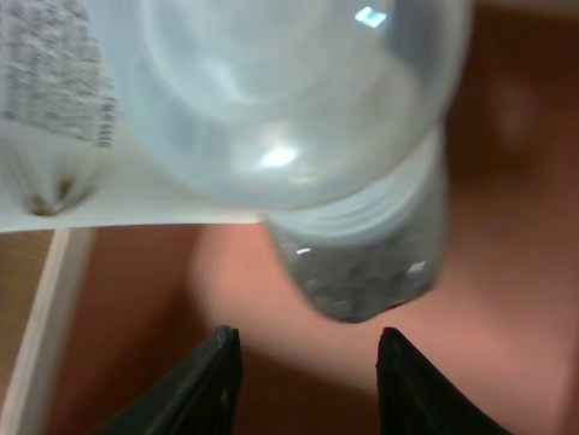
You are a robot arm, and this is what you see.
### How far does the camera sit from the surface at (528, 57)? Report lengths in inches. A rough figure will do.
7

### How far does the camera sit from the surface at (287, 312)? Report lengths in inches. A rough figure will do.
8

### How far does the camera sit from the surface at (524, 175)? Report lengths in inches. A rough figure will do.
7

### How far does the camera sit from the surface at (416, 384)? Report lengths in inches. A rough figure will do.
3

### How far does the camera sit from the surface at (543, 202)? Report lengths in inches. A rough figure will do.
7

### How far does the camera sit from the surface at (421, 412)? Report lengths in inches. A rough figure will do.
2

